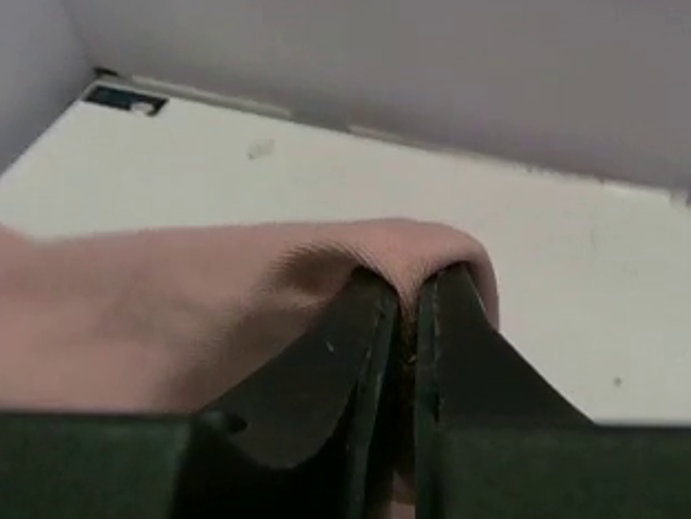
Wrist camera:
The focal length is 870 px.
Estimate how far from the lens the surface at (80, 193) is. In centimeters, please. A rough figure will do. Approximately 98 centimeters.
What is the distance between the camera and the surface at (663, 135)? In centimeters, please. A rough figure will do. I'd say 81 centimeters.
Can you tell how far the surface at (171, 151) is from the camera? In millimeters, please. Looks like 1003 millimeters.
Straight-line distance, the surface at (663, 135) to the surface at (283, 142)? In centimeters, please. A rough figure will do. Looks like 42 centimeters.
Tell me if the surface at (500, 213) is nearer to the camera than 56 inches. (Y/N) Y
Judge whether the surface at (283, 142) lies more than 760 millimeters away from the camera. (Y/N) Y
